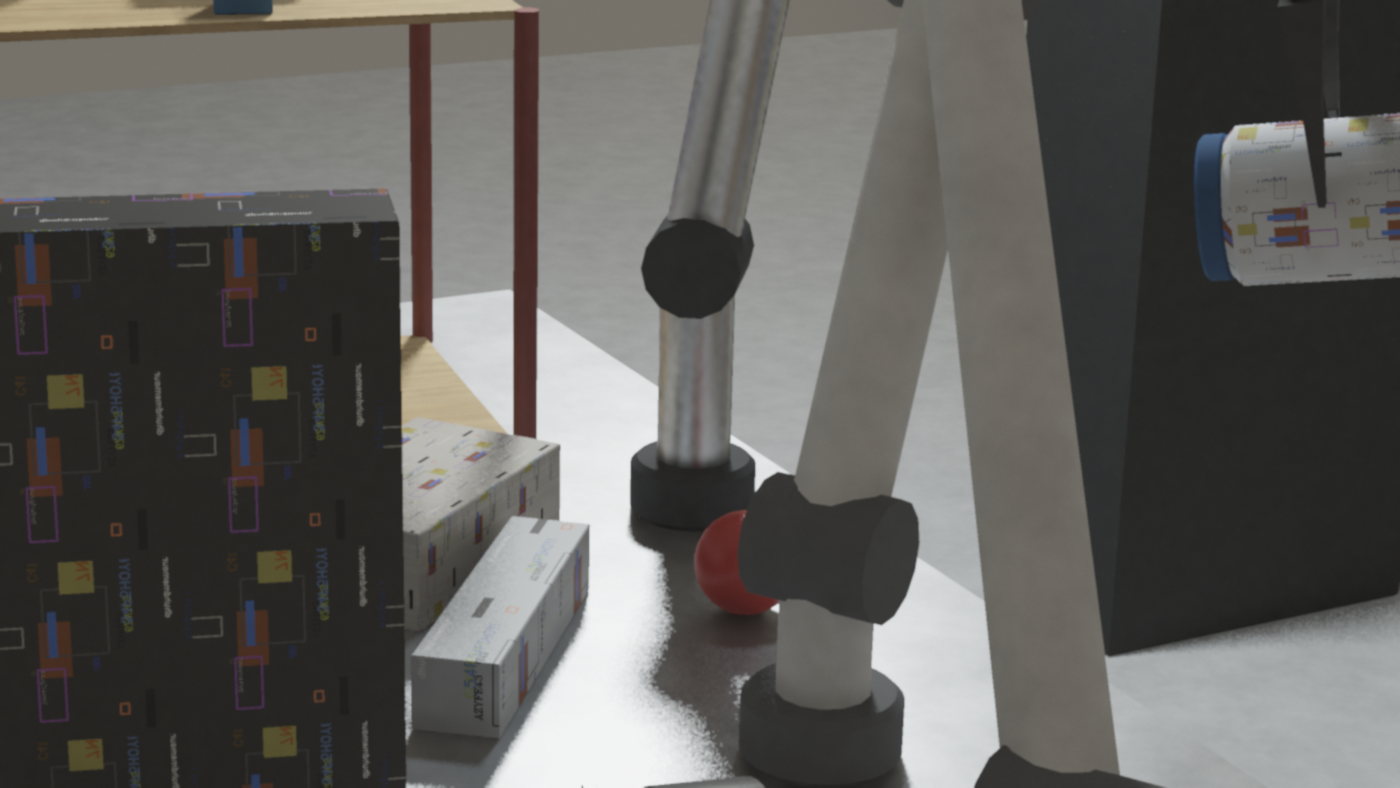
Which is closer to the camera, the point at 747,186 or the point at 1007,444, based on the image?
the point at 1007,444

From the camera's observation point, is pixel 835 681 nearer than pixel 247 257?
No

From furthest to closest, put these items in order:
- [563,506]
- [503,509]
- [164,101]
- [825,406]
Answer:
[164,101], [563,506], [503,509], [825,406]

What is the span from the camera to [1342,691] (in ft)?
10.665

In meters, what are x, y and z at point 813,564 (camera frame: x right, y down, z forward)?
(0.052, 0.079, 1.226)

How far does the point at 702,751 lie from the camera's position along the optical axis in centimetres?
128.9

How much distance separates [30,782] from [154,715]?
0.061m

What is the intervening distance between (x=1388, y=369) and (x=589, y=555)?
216.0 centimetres

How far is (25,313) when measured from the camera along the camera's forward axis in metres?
1.094

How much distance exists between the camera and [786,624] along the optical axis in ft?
4.113

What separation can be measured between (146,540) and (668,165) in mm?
4578

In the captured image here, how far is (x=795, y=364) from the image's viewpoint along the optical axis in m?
4.410

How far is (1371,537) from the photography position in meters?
3.481

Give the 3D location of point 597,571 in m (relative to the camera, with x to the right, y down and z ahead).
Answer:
(-0.058, 0.100, 1.499)

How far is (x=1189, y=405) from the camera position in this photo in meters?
3.264

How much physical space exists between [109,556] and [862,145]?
484.0 centimetres

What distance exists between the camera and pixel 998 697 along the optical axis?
1057 mm
